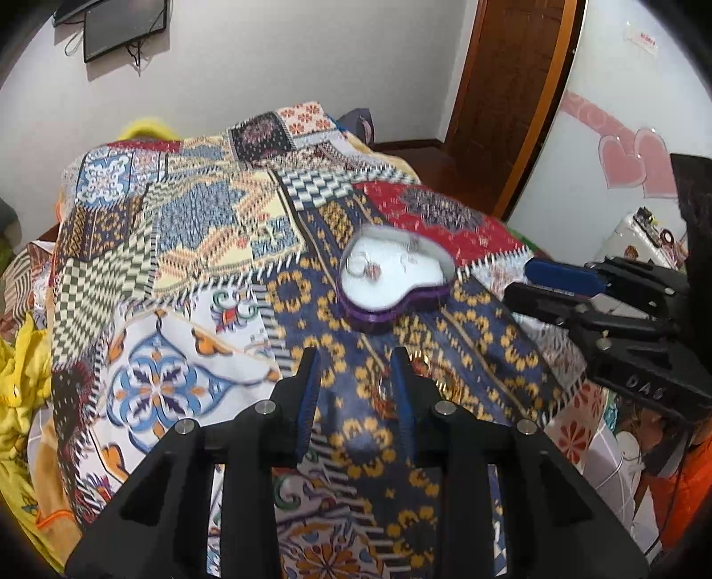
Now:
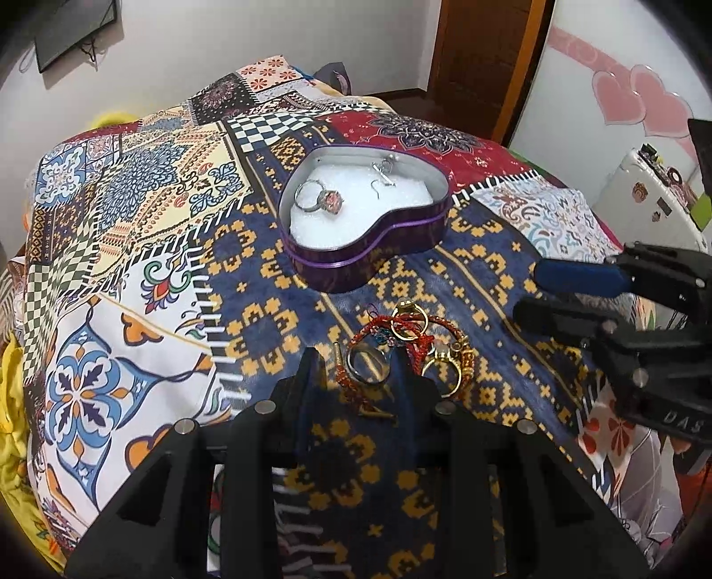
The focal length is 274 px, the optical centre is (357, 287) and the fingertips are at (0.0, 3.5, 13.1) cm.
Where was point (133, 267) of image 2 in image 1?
[202, 292]
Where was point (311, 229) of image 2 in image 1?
[357, 290]
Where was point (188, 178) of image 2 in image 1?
[247, 224]
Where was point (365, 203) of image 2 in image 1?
[396, 275]
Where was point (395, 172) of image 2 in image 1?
[417, 250]
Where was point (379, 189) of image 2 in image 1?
[406, 264]
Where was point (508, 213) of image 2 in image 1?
[496, 288]
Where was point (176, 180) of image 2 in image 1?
[237, 223]
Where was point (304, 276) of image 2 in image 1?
[348, 320]
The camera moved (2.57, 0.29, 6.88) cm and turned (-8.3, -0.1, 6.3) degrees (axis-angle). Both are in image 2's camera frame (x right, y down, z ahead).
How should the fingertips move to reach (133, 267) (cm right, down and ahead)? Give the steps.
Same point in image 1: (202, 292)
Lens distortion: too large to triangulate
Depth by eye ≈ 15.6 cm
Right of the camera ≈ -17.0 cm
Down from the camera ≈ -1.5 cm
Offset = (right, down, depth) - fingertips = (-17.0, -1.5, 15.6) - (0.0, 3.5, 13.1) = (-17.0, -5.0, 2.5) cm
Is that point where the fingertips would close? no
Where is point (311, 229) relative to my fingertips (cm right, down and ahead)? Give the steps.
Same point in image 1: (357, 290)
Lens distortion: small
Without the rotation = (357, 290) rotated by (8.3, 0.1, -6.3) degrees = (356, 250)
Disparity in x = 356 - 311 = 45 px
Pixels from centre = 356 - 357 = -1 px
Depth = (focal length · move right - pixels from centre · move ahead) / disparity = (274 · 2.57 - (-1) · 6.88) / 45 = (704.18 - (-6.88)) / 45 = 711.06 / 45 = 15.8 cm
Right of the camera = (x - centre x) · depth / focal length = (311 - 357) · 15.8 / 274 = -2.7 cm
Down from the camera = (y - centre y) · depth / focal length = (229 - 287) · 15.8 / 274 = -3.3 cm
Offset = (right, down, depth) - fingertips = (-2.7, -3.3, 15.8) - (0.0, 3.5, 13.1) = (-2.7, -6.8, 2.7) cm
Is that point where the fingertips would close? no
